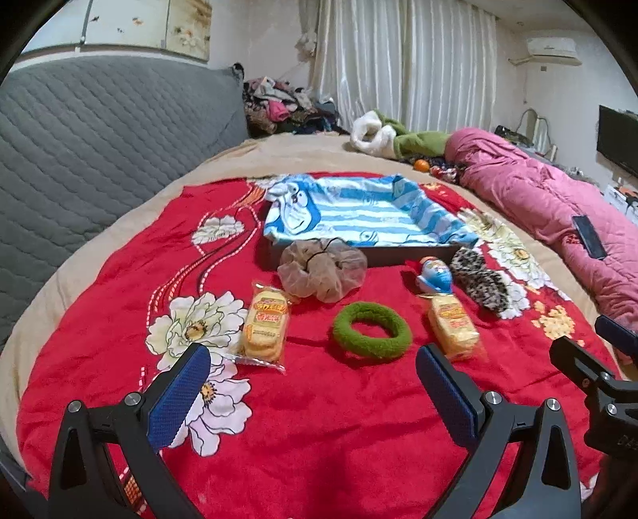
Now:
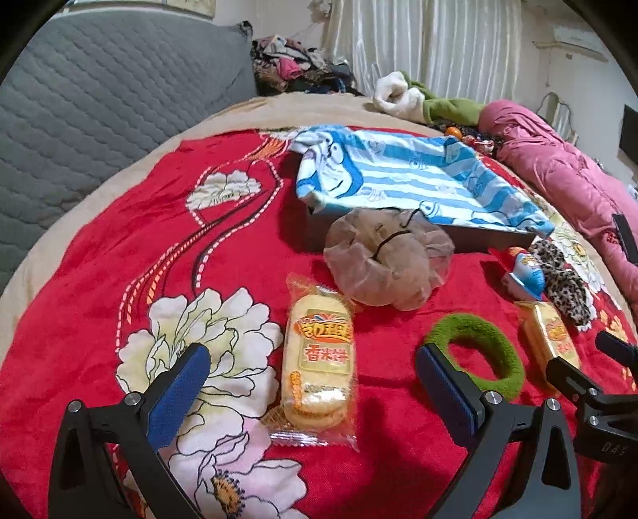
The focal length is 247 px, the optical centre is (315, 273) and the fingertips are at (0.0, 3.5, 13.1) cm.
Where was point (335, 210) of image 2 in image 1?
[285, 243]
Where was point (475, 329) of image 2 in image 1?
[375, 312]
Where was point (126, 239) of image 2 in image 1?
[150, 262]
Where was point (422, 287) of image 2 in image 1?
[335, 286]
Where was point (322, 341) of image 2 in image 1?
[266, 312]
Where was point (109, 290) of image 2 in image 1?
[140, 293]
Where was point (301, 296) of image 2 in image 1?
[259, 292]
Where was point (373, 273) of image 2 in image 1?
[302, 278]
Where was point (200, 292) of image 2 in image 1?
[202, 294]
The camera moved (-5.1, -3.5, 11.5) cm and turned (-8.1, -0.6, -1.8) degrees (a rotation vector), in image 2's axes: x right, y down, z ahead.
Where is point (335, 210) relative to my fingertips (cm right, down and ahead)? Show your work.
Same point in image 1: (285, 243)
Lens distortion: small
Without the rotation = (285, 243) rotated by (8.1, 0.6, 1.8) degrees = (288, 206)
Disparity in x = 288 - 335 = -47 px
Pixels from centre = 288 - 315 = -27 px
Depth = (focal length × move right - pixels from centre × move ahead) / disparity = (247 × (-5.1) - (-27) × 11.5) / (-47) = (-1259.7 - (-310.5)) / (-47) = -949.2 / (-47) = 20.2 cm
Right of the camera = (x - centre x) × depth / focal length = (335 - 315) × 20.2 / 247 = 1.6 cm
Down from the camera = (y - centre y) × depth / focal length = (210 - 273) × 20.2 / 247 = -5.2 cm
Offset = (right, down, depth) - fingertips = (1.6, -5.2, 20.2) - (0.0, 3.5, 13.1) = (1.6, -8.7, 7.1) cm
Would closing now pinch that exact spot? no
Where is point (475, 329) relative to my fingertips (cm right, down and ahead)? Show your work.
Same point in image 1: (375, 312)
Lens distortion: too large to triangulate
Estimated depth ≈ 15.1 cm
Right of the camera ≈ 11.9 cm
Down from the camera ≈ 4.2 cm
Offset = (right, down, depth) - fingertips = (11.9, 4.2, 15.1) - (0.0, 3.5, 13.1) = (11.9, 0.7, 2.0) cm
Would closing now pinch that exact spot? no
